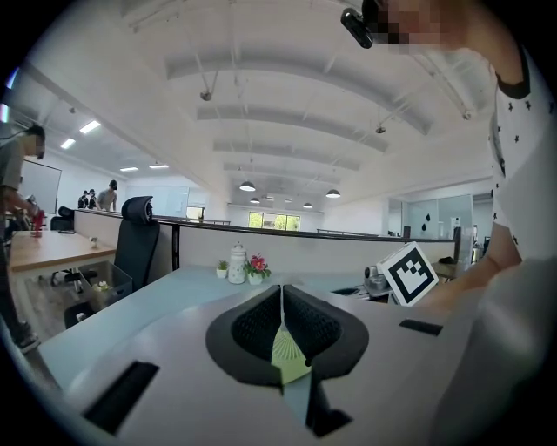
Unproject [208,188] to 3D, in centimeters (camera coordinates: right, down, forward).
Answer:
(-256.8, -120.1, 439.7)

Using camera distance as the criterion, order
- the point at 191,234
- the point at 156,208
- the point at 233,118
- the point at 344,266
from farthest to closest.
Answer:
1. the point at 156,208
2. the point at 233,118
3. the point at 344,266
4. the point at 191,234

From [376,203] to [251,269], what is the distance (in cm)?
491.2

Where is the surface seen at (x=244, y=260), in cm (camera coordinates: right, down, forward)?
(-16.3, 18.2, 59.3)

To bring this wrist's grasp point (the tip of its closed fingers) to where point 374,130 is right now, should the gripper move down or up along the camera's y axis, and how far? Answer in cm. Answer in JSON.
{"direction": "up", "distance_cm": 247.9}

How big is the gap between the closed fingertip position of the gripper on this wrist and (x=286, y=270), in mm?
715

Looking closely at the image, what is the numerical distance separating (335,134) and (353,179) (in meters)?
2.61

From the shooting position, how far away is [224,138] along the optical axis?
3633mm

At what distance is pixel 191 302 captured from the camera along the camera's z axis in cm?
36.4

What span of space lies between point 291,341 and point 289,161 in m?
5.15

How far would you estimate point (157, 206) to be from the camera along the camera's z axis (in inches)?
147.31

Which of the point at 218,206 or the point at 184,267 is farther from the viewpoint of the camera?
the point at 218,206

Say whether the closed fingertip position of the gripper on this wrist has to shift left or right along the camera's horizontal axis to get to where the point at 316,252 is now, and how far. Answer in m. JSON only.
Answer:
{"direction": "right", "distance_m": 0.231}

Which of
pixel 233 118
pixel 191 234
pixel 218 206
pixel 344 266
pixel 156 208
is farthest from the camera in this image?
pixel 218 206

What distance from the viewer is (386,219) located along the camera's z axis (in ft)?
12.06

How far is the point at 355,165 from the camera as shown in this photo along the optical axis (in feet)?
14.76

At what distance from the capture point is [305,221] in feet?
20.46

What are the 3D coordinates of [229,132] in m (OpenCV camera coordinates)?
(-1.497, -2.690, 3.407)

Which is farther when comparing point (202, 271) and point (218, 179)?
point (218, 179)

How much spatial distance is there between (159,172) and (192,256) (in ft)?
17.86

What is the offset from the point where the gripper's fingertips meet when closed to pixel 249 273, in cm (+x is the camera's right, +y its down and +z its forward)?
(-14.4, 18.6, 46.7)

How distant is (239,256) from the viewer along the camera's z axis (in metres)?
0.58

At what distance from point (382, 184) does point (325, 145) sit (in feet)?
7.33

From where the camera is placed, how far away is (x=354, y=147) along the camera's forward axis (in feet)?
11.41

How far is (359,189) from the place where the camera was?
460.7cm

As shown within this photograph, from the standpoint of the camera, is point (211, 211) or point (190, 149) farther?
point (211, 211)

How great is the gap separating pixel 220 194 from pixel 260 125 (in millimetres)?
3627
